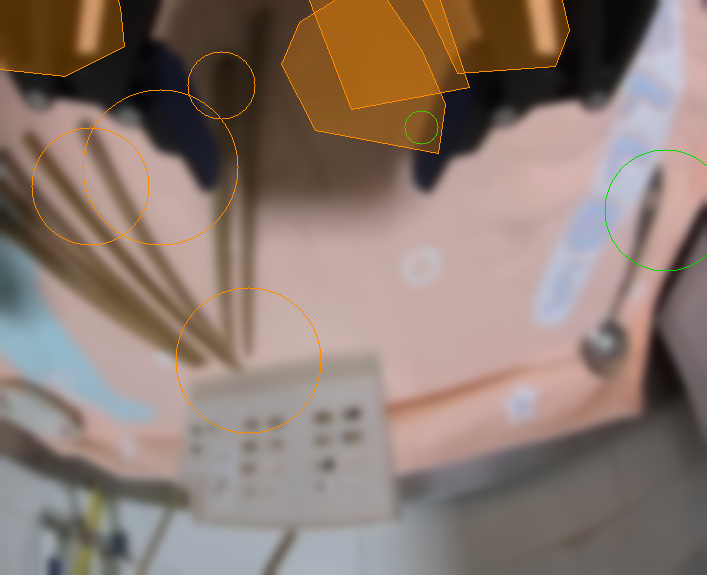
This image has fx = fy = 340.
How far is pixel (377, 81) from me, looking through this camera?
The estimated depth of pixel (377, 81) from the camera is 12.9cm.
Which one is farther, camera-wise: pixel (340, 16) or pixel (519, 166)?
Of pixel (340, 16) and pixel (519, 166), the one with the larger depth is pixel (519, 166).
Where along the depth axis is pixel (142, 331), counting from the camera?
In camera coordinates, pixel (142, 331) has a depth of 23.5cm.
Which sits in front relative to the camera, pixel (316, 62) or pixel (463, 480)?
When pixel (316, 62) and pixel (463, 480) are compared by distance to the camera, the closer is pixel (316, 62).
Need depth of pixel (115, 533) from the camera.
Pixel (115, 533) lies at roughly 34.3cm from the camera.
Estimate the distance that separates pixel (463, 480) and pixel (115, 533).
In the real scene, pixel (463, 480) and pixel (115, 533) are separated by 52.9cm, point to point.
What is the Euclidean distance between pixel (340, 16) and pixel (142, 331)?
The direct distance between pixel (340, 16) and pixel (142, 331) works out to 25.4cm.
